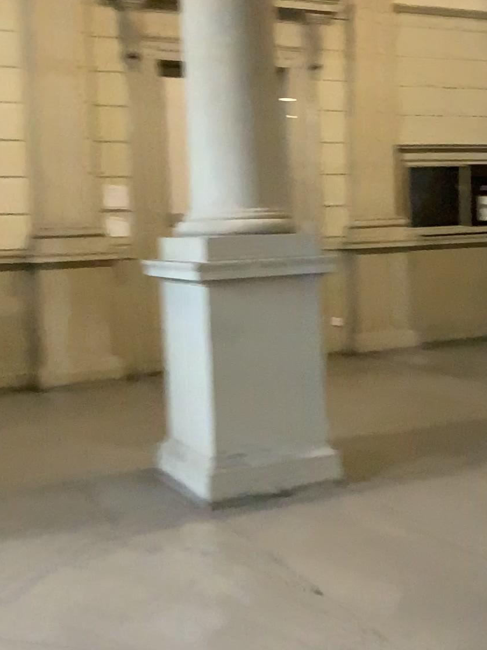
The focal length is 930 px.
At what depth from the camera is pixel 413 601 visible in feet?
12.1

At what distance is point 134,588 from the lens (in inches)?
156

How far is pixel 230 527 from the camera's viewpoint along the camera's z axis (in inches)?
184

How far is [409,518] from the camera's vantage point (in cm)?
463

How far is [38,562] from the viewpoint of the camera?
169 inches
